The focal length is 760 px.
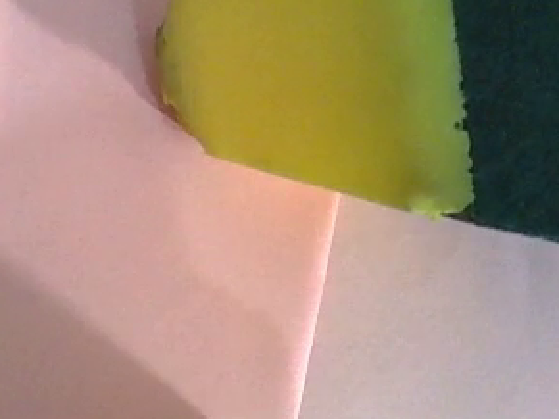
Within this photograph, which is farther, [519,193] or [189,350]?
[189,350]

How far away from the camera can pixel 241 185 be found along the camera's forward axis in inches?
3.81

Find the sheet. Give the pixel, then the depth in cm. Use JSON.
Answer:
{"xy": [89, 204], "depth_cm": 8.5}

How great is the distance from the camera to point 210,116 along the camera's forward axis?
0.272 ft

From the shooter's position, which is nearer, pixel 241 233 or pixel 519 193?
pixel 519 193

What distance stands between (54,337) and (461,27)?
5.2 cm

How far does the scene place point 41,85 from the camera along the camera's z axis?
84mm

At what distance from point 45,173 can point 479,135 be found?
0.046 m

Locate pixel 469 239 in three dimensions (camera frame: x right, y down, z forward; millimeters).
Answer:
(30, 5, 120)

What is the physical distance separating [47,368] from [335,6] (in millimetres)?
47

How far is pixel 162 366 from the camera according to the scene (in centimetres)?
8.7

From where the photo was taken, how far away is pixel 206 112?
3.29 inches

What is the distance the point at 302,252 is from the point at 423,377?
2.8cm

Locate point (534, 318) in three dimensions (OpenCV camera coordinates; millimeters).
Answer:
(44, 19, 127)

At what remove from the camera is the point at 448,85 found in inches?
2.44

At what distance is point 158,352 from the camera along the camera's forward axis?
0.087 m

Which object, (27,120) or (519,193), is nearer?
(519,193)

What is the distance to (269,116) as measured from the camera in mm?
76
